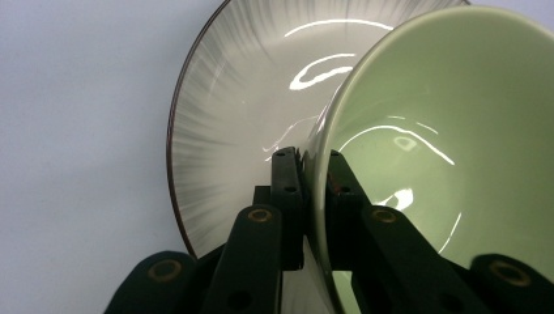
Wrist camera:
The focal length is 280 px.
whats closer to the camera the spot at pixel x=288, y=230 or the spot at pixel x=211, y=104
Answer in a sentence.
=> For the spot at pixel x=288, y=230 versus the spot at pixel x=211, y=104, closer to the camera is the spot at pixel x=288, y=230.
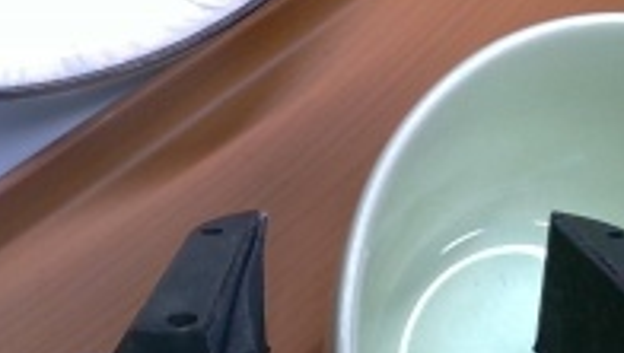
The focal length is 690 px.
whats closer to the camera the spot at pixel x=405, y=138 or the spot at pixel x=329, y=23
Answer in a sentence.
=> For the spot at pixel x=405, y=138 versus the spot at pixel x=329, y=23, closer to the camera is the spot at pixel x=405, y=138.
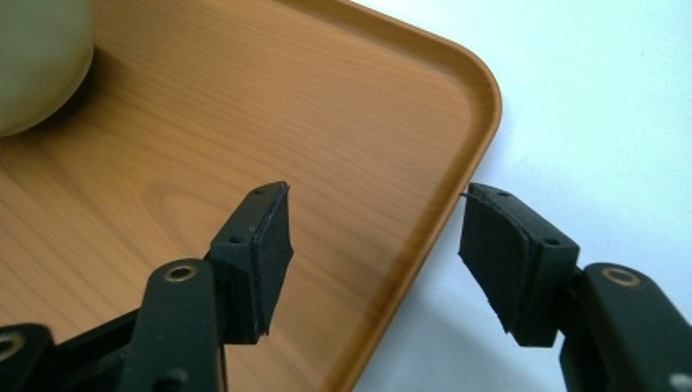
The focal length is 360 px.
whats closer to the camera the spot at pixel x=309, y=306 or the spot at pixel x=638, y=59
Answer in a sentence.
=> For the spot at pixel x=309, y=306 versus the spot at pixel x=638, y=59, closer to the camera is the spot at pixel x=309, y=306.
